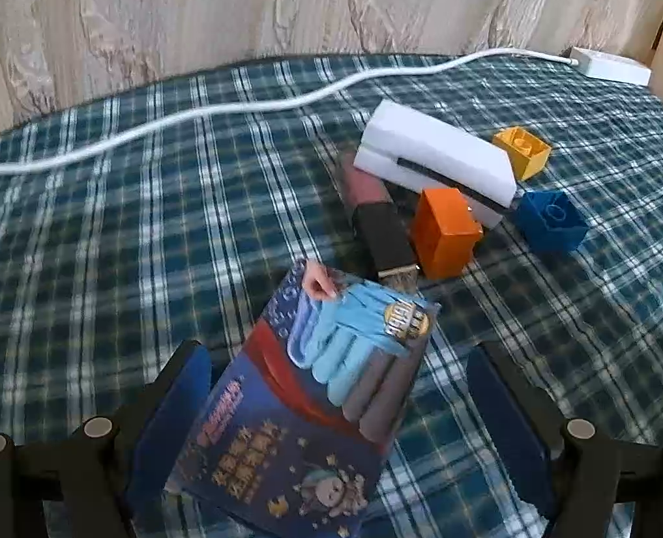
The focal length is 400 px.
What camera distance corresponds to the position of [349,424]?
0.373 feet

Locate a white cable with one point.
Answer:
[148,129]

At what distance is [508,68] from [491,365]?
41.6 cm

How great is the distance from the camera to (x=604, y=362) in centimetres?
15.7

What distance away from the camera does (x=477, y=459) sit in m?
0.13

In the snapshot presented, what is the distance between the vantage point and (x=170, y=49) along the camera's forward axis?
29.3 centimetres

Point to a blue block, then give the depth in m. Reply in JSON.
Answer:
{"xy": [552, 221], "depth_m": 0.192}

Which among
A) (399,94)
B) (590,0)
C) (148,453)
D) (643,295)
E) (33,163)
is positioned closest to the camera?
(148,453)

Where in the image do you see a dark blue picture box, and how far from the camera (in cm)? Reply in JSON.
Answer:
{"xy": [298, 423], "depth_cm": 11.3}

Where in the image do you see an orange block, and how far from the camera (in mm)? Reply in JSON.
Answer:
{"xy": [444, 230], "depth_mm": 168}

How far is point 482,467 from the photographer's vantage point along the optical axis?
0.13 meters

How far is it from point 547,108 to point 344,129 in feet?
0.70

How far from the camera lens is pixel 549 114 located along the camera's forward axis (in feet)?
1.03

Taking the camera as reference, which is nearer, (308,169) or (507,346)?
(507,346)

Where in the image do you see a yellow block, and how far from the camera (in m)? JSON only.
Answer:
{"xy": [523, 152], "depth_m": 0.235}

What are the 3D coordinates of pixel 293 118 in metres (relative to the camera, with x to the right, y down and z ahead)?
(-0.028, -0.108, 0.274)

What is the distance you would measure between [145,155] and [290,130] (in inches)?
4.05

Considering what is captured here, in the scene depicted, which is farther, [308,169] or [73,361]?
[308,169]

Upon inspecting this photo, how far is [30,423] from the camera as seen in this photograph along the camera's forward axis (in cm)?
12.6

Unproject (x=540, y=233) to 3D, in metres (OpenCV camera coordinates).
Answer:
(0.110, -0.017, 0.190)

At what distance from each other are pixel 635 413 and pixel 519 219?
12.4 centimetres

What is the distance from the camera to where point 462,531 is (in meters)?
0.11
